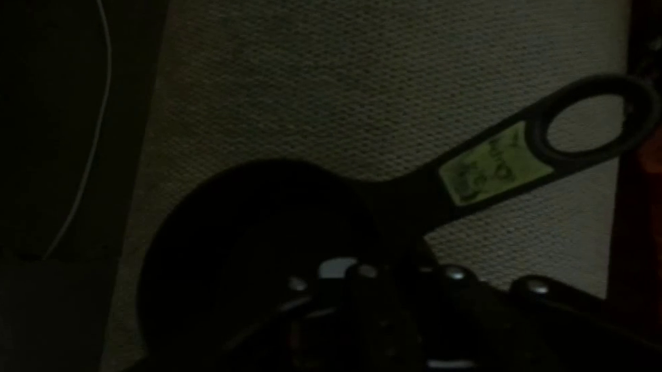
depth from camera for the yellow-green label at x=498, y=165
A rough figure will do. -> approx. 14 cm
